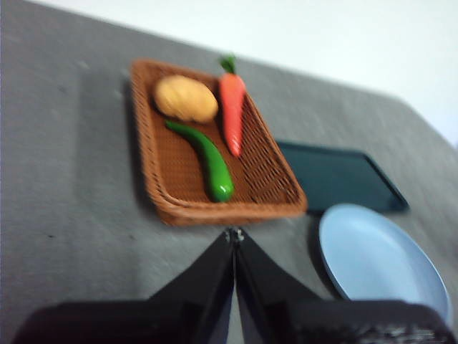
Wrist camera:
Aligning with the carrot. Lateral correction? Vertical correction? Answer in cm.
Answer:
left 0.2, then up 1.5
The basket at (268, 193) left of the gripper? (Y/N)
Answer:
N
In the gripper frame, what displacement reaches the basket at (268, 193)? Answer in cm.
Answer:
right 4.5, then down 10.5, then forward 28.0
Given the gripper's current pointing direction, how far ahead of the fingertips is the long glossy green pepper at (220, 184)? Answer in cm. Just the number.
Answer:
24.5
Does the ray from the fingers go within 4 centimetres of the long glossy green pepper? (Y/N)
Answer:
N
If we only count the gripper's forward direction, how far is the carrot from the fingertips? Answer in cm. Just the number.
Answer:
40.8
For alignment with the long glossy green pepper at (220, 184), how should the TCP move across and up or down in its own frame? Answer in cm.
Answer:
left 1.7, then down 7.8
